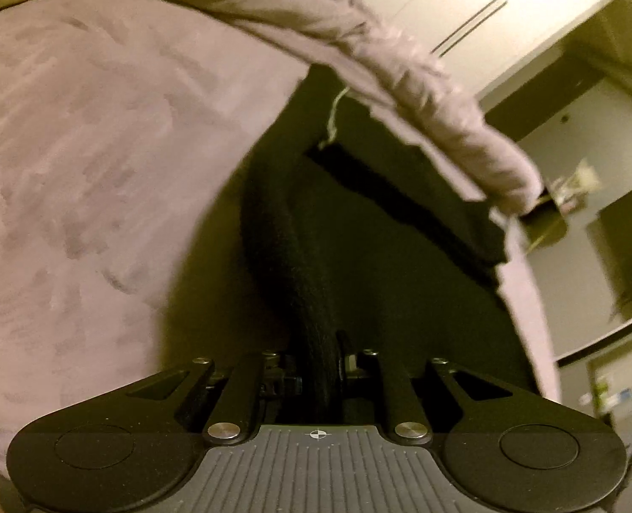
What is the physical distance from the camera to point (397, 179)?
413 millimetres

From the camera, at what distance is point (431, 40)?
166.3 centimetres

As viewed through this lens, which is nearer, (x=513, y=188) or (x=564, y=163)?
(x=513, y=188)

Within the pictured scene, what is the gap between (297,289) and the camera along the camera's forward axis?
5.33 inches

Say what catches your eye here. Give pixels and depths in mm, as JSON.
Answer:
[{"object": "rumpled purple duvet", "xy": [405, 80], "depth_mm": 645}, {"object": "black knitted garment", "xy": [392, 271], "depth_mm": 339}, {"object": "purple plush bedspread", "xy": [87, 186], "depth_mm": 182}]

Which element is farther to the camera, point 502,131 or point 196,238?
point 502,131

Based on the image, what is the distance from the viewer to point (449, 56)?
171.9 centimetres

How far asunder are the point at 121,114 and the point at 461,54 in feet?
7.42

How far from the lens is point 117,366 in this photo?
0.503ft

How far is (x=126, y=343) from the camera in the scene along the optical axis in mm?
163

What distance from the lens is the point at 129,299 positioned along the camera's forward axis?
176 millimetres

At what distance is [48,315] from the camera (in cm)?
13.7

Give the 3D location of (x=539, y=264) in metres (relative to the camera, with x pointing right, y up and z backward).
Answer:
(1.736, -0.053, -2.013)

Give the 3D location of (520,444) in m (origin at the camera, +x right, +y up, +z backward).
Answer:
(0.044, -0.040, -0.047)

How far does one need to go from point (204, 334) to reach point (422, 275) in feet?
0.90

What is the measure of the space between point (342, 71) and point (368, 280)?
0.51m

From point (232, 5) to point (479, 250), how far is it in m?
0.63

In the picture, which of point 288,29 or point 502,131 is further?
point 502,131
